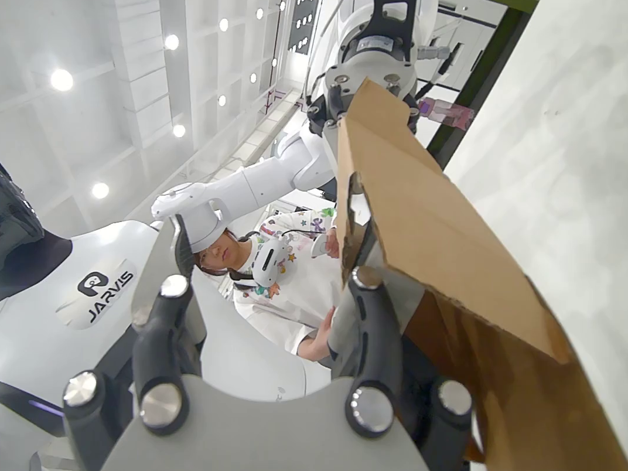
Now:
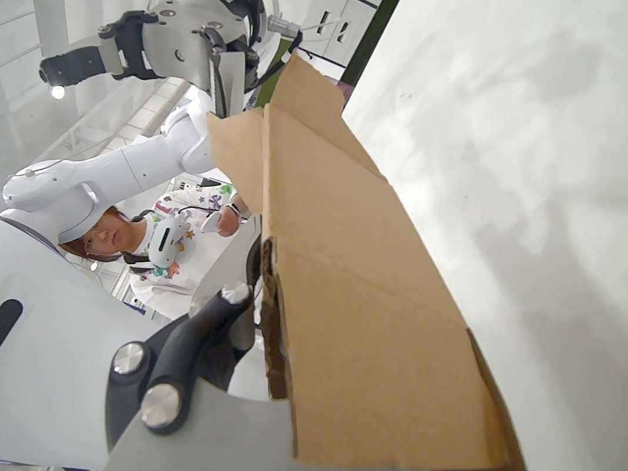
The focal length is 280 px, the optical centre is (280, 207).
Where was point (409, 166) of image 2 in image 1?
[560, 189]
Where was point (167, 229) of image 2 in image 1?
[271, 250]
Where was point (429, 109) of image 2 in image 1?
[582, 127]
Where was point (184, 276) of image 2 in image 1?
[283, 298]
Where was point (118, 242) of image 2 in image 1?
[227, 259]
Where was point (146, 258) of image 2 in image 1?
[250, 276]
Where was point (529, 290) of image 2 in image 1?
out of view
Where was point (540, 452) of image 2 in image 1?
out of view
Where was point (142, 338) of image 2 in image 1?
[257, 348]
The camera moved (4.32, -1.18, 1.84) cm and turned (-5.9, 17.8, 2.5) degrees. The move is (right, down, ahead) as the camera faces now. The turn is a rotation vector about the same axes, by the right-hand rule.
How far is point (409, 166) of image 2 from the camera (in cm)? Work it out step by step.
Same point in image 1: (560, 189)
Lens distortion: too large to triangulate
Estimated depth ~ 31.9 cm
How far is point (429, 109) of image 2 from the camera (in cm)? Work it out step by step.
Same point in image 1: (582, 127)
Lens distortion: too large to triangulate
Estimated depth ~ 30.6 cm
